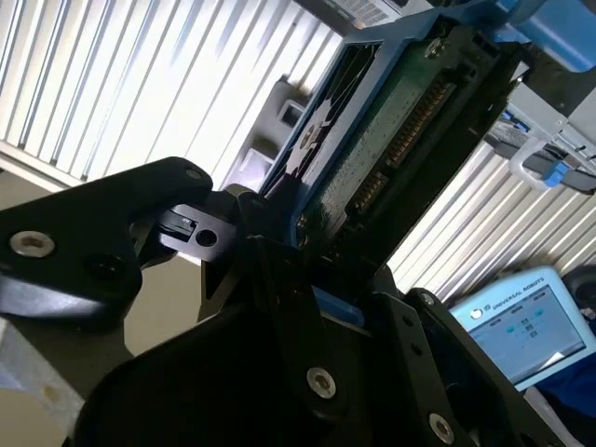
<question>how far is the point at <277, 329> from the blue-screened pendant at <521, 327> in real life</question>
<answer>61.8 cm</answer>
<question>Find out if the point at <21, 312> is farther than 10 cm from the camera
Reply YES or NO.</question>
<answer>NO</answer>
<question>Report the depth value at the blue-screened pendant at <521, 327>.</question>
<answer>56.2 cm</answer>
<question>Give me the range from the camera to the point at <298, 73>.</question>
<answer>42.9 cm</answer>
